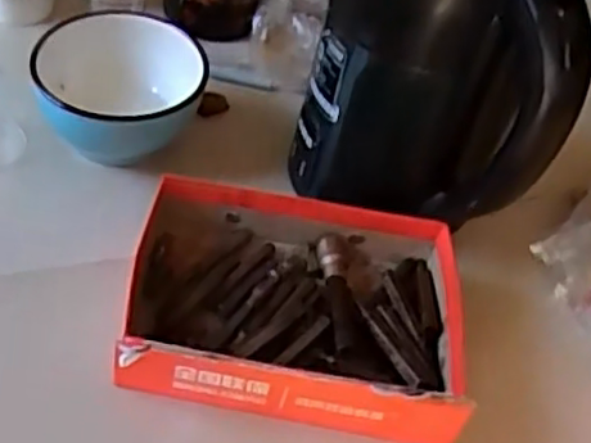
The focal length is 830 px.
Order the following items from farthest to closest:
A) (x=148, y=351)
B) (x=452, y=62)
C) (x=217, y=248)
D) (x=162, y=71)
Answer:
(x=162, y=71) → (x=217, y=248) → (x=452, y=62) → (x=148, y=351)

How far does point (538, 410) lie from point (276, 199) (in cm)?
21.3

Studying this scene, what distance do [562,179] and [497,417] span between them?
255 millimetres

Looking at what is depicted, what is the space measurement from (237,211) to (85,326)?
139mm

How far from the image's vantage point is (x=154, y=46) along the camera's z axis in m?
0.676

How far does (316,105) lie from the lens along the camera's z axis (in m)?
0.607

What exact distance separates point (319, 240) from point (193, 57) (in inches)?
7.41

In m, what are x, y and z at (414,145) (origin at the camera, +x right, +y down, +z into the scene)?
(0.077, -0.053, 0.591)

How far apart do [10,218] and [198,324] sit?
0.176 m

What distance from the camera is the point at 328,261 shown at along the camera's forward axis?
59.7 centimetres

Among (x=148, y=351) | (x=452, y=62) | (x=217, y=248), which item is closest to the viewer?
(x=148, y=351)

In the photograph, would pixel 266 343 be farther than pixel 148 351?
Yes

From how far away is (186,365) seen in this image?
49.7 centimetres

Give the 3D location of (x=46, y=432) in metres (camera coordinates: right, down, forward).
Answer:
(-0.159, 0.135, 0.514)

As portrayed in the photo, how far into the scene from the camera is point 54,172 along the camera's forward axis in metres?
0.638

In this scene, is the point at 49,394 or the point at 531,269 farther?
the point at 531,269

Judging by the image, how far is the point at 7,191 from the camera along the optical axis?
24.61 inches

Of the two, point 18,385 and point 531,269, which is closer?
point 18,385

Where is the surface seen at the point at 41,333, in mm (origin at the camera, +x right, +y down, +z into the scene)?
(-176, 78, 553)

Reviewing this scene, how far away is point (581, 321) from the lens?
24.02 inches

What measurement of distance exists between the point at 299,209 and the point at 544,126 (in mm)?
175

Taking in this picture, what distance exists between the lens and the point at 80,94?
67.9cm

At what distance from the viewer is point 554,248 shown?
642 mm
